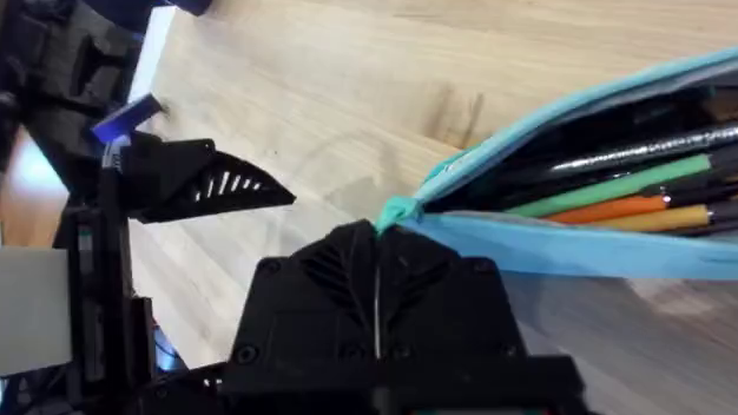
camera to the surface at (x=113, y=210) distance pls
[cm] Leave out the unit.
22.9
How far does the camera sit from the pens at (x=614, y=189) (cm)? Leave out the unit.
22.7
Which is nearest the camera out of the surface at (x=376, y=18) and the surface at (x=702, y=400)?
surface at (x=702, y=400)
